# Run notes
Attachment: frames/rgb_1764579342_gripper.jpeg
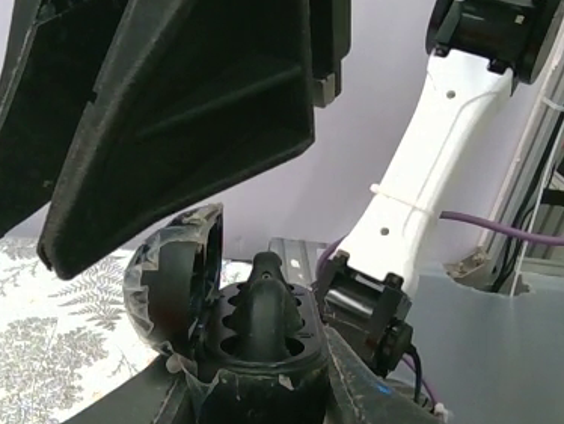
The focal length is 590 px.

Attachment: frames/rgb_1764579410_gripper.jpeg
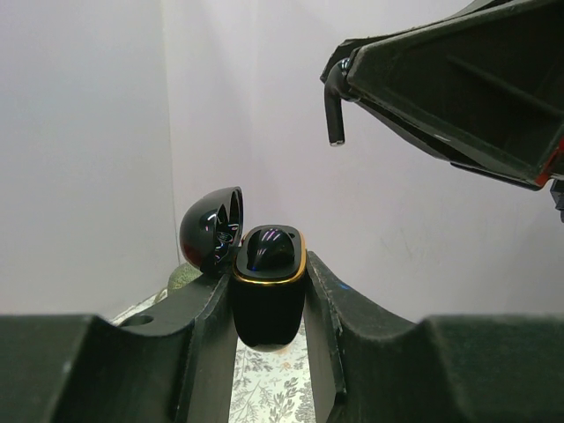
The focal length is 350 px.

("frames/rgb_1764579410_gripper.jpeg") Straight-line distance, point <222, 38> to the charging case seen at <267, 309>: 74.2 cm.
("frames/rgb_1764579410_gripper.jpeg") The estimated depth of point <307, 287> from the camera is 9.9 cm.
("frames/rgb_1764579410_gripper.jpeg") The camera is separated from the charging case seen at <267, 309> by 11.0 cm.
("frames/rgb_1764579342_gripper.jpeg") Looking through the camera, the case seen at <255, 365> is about 9.9 cm away.
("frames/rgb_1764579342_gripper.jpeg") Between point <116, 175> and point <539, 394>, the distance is 59.5 cm.
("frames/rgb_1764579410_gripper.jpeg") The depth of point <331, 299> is 9.0 cm.
